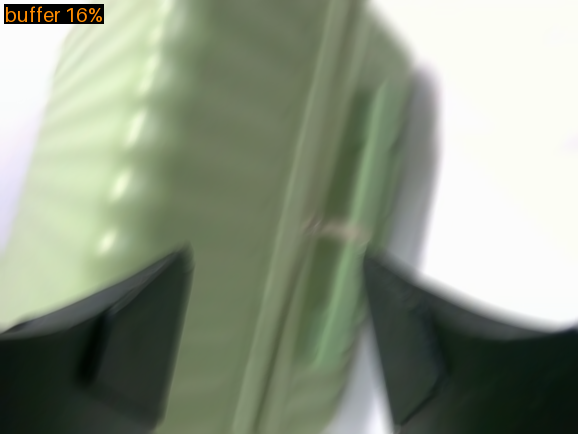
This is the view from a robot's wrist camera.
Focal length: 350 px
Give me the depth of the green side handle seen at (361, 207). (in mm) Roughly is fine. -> Roughly 274 mm
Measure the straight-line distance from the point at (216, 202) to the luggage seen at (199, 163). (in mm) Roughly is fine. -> Roughly 25 mm
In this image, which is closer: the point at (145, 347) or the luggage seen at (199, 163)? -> The point at (145, 347)
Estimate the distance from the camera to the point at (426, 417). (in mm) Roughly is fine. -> Roughly 82 mm
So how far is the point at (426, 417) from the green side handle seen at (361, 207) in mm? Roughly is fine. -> Roughly 201 mm
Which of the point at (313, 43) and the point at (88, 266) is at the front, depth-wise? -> The point at (88, 266)
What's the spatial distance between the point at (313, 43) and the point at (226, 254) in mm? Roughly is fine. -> Roughly 149 mm
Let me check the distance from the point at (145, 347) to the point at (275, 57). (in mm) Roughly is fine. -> Roughly 178 mm
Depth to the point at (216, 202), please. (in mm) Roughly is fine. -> Roughly 204 mm
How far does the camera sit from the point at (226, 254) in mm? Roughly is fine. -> Roughly 215 mm
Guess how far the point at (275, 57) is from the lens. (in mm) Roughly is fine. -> Roughly 214 mm
